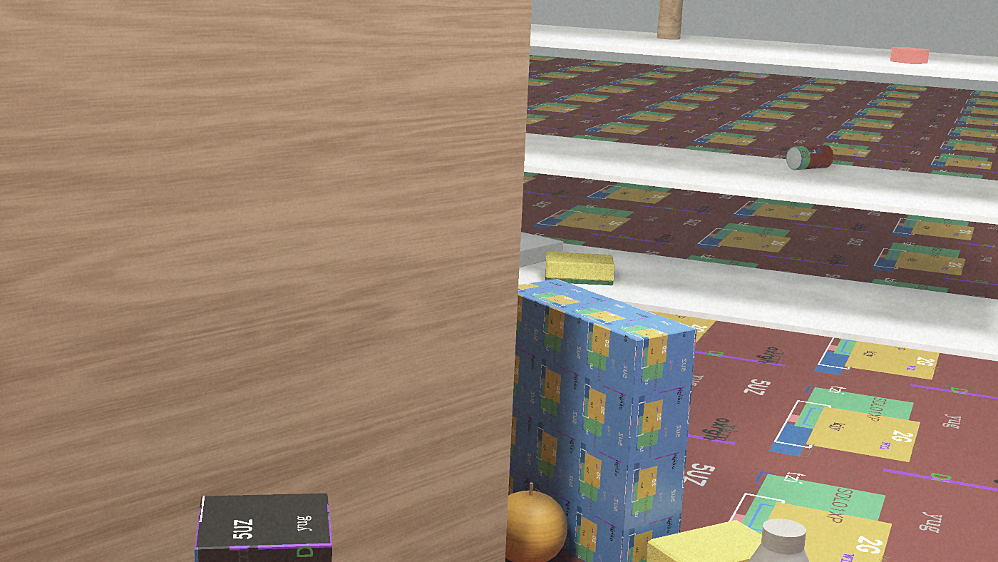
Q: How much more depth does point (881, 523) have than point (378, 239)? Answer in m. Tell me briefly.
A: I'd say 0.329 m.
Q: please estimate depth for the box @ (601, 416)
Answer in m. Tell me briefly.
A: It's about 1.058 m away.
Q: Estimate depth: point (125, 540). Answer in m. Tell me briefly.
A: Estimated at 0.773 m.
